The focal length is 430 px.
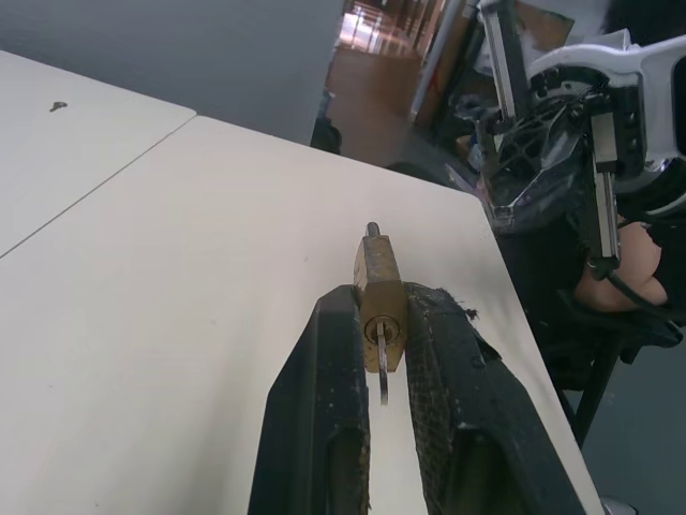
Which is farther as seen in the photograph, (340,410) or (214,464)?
(214,464)

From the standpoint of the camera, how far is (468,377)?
0.213 ft

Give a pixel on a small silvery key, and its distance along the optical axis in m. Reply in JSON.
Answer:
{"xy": [383, 370], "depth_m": 0.092}

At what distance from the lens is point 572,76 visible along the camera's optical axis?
0.567 ft

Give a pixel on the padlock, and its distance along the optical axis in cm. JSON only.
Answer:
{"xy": [381, 291], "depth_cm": 9.3}

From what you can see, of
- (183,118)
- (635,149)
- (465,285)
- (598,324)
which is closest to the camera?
(635,149)

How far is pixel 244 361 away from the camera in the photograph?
255 mm

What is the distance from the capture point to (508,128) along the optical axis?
169 millimetres

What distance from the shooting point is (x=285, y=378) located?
7.0 centimetres

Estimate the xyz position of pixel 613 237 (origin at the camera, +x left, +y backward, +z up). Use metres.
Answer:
(-0.112, -0.173, 0.009)

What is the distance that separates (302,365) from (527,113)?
0.483 ft

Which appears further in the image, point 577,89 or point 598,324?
point 598,324

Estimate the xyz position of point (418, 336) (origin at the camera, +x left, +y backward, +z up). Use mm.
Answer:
(-14, -81, -15)

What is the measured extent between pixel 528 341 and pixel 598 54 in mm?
250

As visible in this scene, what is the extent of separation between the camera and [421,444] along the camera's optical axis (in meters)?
0.075

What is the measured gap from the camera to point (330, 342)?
0.237 ft

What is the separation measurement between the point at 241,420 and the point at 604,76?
23.5 centimetres

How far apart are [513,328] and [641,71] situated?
0.807 feet

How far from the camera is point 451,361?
0.067 meters
